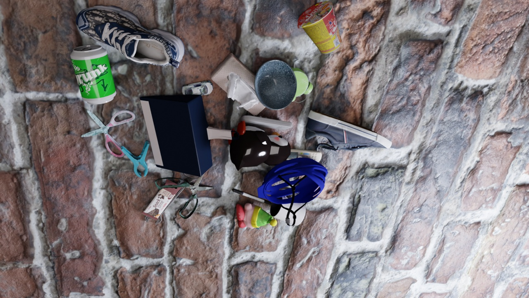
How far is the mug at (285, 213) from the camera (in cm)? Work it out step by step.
Opposite edges: (270, 213), (305, 213)
True span across the view: about 12.4 cm
Span in pixels = 305 - 270 = 35 px
Focal length: about 380 px
Distance = focal length * true span / span in pixels = 380 * 12.4 / 35 = 134.6 cm
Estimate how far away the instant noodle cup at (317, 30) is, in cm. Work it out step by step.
Opposite edges: (313, 4), (325, 53)
True span across the view: about 13.8 cm
Span in pixels = sqrt((325 - 313)^2 + (53 - 4)^2) = 50 px
Distance = focal length * true span / span in pixels = 380 * 13.8 / 50 = 104.9 cm
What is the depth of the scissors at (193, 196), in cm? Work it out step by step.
Opposite edges: (156, 179), (191, 215)
True span across the view: about 16.3 cm
Span in pixels = sqrt((191 - 156)^2 + (215 - 179)^2) = 50 px
Distance = focal length * true span / span in pixels = 380 * 16.3 / 50 = 123.9 cm
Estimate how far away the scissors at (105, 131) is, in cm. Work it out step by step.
Opposite edges: (86, 110), (128, 122)
True span across the view: about 12.8 cm
Span in pixels = sqrt((128 - 86)^2 + (122 - 110)^2) = 44 px
Distance = focal length * true span / span in pixels = 380 * 12.8 / 44 = 110.5 cm
